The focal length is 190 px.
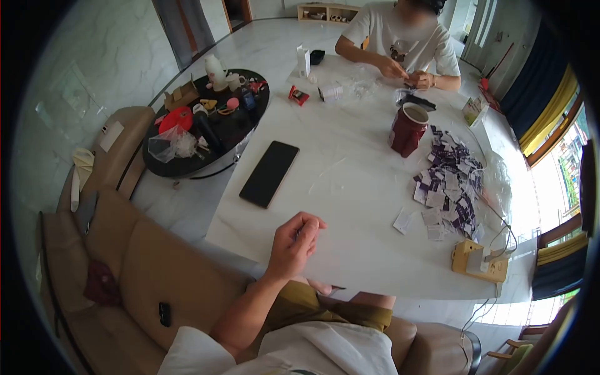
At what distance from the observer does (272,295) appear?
30.0 cm

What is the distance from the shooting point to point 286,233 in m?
0.293

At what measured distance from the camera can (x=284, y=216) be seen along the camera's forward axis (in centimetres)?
38.3

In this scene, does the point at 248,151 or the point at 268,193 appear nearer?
the point at 268,193

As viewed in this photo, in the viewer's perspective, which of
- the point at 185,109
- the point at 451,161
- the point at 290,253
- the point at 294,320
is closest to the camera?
the point at 290,253

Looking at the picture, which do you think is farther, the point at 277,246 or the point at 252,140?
the point at 252,140

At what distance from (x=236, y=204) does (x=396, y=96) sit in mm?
520

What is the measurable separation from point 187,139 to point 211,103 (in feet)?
1.015

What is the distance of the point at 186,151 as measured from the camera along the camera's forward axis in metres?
0.835

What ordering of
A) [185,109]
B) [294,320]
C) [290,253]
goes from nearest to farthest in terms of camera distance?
[290,253]
[294,320]
[185,109]

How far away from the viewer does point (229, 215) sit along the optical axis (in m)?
0.388

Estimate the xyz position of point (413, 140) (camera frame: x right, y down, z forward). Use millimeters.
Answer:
(247, -105, 369)

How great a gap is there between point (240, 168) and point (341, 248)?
11.50 inches

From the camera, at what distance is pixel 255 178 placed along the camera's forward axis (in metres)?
0.417

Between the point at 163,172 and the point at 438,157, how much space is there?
258.6cm

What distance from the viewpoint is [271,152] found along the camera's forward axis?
447 mm

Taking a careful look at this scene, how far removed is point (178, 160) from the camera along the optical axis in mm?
2125

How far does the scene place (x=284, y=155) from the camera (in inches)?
17.33

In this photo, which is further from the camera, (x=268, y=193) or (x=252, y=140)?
(x=252, y=140)

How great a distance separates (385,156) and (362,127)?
0.355 ft

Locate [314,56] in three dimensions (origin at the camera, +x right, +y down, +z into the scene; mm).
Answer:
(46, -520, 627)

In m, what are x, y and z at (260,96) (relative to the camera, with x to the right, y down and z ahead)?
(-0.257, -0.553, 1.052)

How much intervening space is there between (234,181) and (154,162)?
2.164 meters
